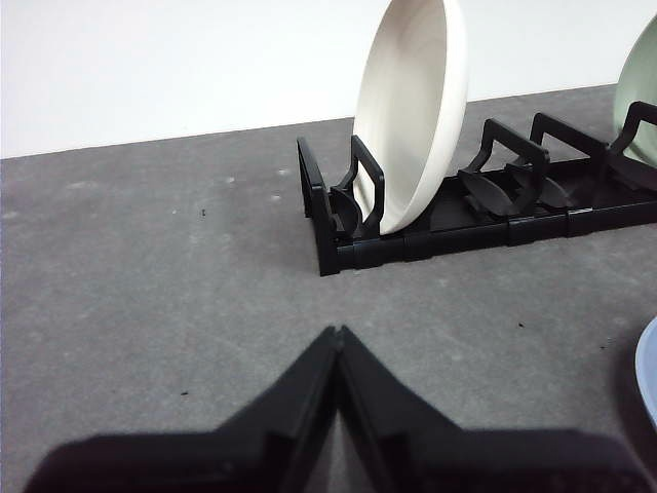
Which is closer to where the photo was taken from, the cream plate near (416, 114) or the surface at (133, 178)?

The cream plate near (416, 114).

Compared with the surface at (428, 377), is the surface at (80, 214) closer to the camera?

No.

Taking 10 centimetres as the threshold, is the surface at (267, 347) beyond it from the camera?

Yes.

Quick one: the surface at (28, 397) nearer the lens than the surface at (169, 68)?

Yes.

Looking at this photo, what's the depth of the surface at (308, 97)?

73.3 centimetres.

